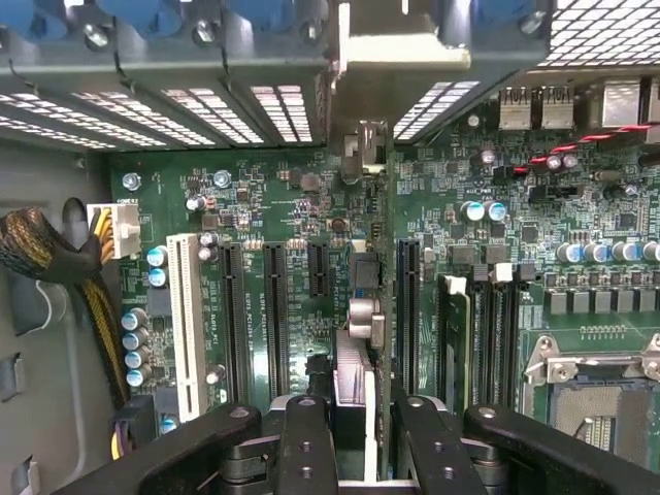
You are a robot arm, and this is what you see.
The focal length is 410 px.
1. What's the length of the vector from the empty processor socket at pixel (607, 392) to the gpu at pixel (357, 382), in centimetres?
15.1 centimeters
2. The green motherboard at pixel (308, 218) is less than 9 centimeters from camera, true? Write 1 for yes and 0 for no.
0
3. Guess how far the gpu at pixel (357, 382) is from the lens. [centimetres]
12.1 centimeters
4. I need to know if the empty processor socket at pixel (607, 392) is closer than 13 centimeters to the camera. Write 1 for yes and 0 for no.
0
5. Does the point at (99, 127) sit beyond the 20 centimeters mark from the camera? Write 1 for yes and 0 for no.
0
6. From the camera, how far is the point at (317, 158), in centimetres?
18.5 centimeters
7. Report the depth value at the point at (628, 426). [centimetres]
19.8 centimeters
